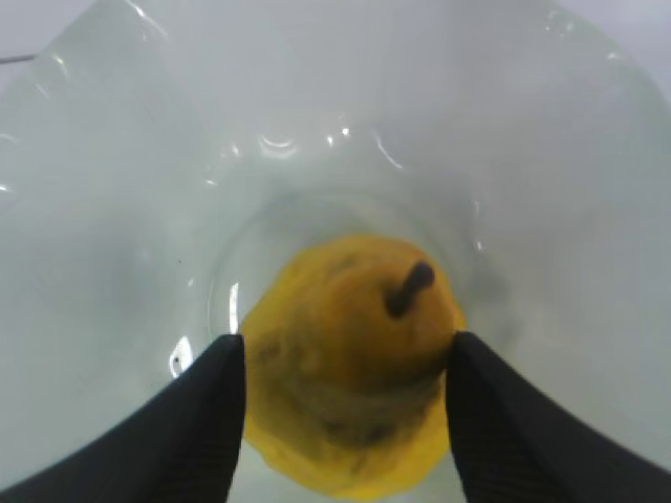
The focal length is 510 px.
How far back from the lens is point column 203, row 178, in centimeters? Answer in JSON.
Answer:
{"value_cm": 18.7}
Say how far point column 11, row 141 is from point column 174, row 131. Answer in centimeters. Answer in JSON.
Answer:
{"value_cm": 4.7}
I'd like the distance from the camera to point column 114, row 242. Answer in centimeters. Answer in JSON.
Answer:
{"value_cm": 17.2}
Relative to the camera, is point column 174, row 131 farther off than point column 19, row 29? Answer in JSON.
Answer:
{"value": false}
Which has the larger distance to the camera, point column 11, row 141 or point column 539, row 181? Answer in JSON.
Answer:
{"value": "point column 539, row 181"}
